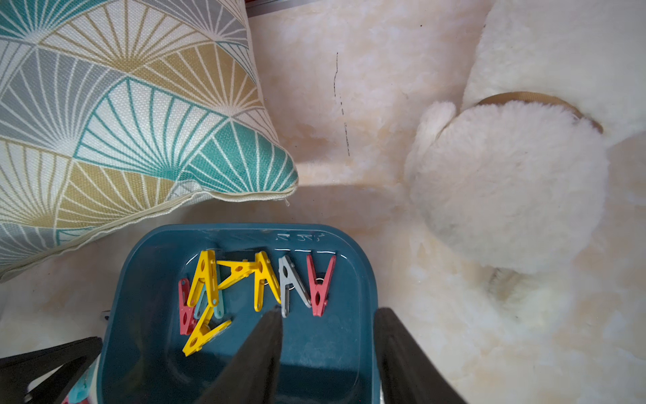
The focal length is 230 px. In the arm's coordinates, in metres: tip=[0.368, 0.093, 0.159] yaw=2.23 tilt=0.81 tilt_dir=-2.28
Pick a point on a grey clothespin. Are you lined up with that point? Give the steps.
Grey clothespin: pixel (290, 278)
Going straight down, the gripper lands at: (356, 301)
Error right in the picture ≈ -0.068 m
Error up in the picture ≈ 0.020 m
Picture right, in the arm's axes = (cos(yaw), sin(yaw)) = (cos(2.23), sin(2.23)) = (-0.612, 0.790)
Picture up, in the arm's axes = (-sin(yaw), cos(yaw)) = (-0.790, -0.612)
Move = error right * picture right + error up * picture up = -0.068 * (-0.612, 0.790) + 0.020 * (-0.790, -0.612) = (0.026, -0.066) m
Target = tip + move = (0.368, 0.093) + (0.026, -0.066) = (0.394, 0.027) m
Length of the move = sqrt(0.026^2 + (-0.066)^2) = 0.071 m
Lined up (within 0.02 m)? 0.071 >= 0.02, so no
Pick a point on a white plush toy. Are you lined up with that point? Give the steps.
White plush toy: pixel (505, 169)
Going straight down, the gripper lands at: (356, 301)
Error right in the picture ≈ 0.103 m
Error up in the picture ≈ 0.079 m
Picture right, in the arm's axes = (cos(yaw), sin(yaw)) = (cos(2.23), sin(2.23)) = (-0.612, 0.790)
Picture up, in the arm's axes = (-sin(yaw), cos(yaw)) = (-0.790, -0.612)
Move = error right * picture right + error up * picture up = 0.103 * (-0.612, 0.790) + 0.079 * (-0.790, -0.612) = (-0.125, 0.033) m
Target = tip + move = (0.368, 0.093) + (-0.125, 0.033) = (0.243, 0.126) m
Length of the move = sqrt((-0.125)^2 + 0.033^2) = 0.129 m
Lined up (within 0.02 m)? 0.129 >= 0.02, so no
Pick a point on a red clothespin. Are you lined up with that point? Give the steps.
Red clothespin: pixel (187, 322)
Going straight down, the gripper lands at: (356, 301)
Error right in the picture ≈ -0.187 m
Error up in the picture ≈ -0.024 m
Picture right, in the arm's axes = (cos(yaw), sin(yaw)) = (cos(2.23), sin(2.23)) = (-0.612, 0.790)
Picture up, in the arm's axes = (-sin(yaw), cos(yaw)) = (-0.790, -0.612)
Move = error right * picture right + error up * picture up = -0.187 * (-0.612, 0.790) + (-0.024) * (-0.790, -0.612) = (0.133, -0.133) m
Target = tip + move = (0.368, 0.093) + (0.133, -0.133) = (0.501, -0.040) m
Length of the move = sqrt(0.133^2 + (-0.133)^2) = 0.188 m
Lined up (within 0.02 m)? 0.188 >= 0.02, so no
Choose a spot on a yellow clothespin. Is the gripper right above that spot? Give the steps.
Yellow clothespin: pixel (203, 334)
Going straight down, the gripper lands at: (356, 301)
Error right in the picture ≈ -0.166 m
Error up in the picture ≈ -0.035 m
Picture right, in the arm's axes = (cos(yaw), sin(yaw)) = (cos(2.23), sin(2.23)) = (-0.612, 0.790)
Picture up, in the arm's axes = (-sin(yaw), cos(yaw)) = (-0.790, -0.612)
Move = error right * picture right + error up * picture up = -0.166 * (-0.612, 0.790) + (-0.035) * (-0.790, -0.612) = (0.129, -0.110) m
Target = tip + move = (0.368, 0.093) + (0.129, -0.110) = (0.497, -0.017) m
Length of the move = sqrt(0.129^2 + (-0.110)^2) = 0.170 m
Lined up (within 0.02 m)? 0.170 >= 0.02, so no
